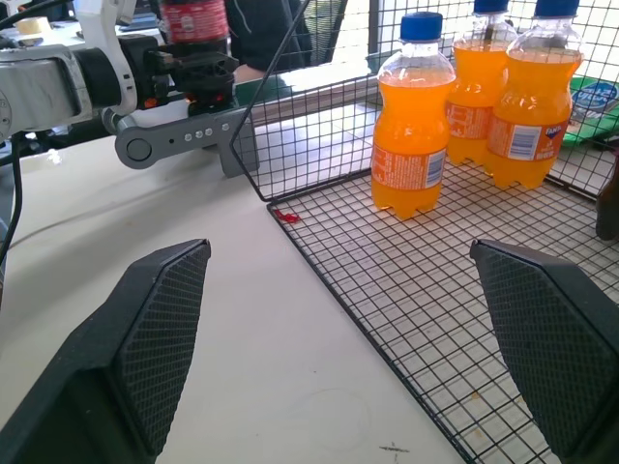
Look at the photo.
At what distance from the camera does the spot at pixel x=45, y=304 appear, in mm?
289 mm
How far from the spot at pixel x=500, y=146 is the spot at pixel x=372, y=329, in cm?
22.1 cm
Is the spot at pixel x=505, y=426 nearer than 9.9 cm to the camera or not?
No
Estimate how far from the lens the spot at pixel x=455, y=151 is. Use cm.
40.3 cm
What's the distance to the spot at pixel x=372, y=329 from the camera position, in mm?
248 mm
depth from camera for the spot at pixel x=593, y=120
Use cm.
44.8 cm
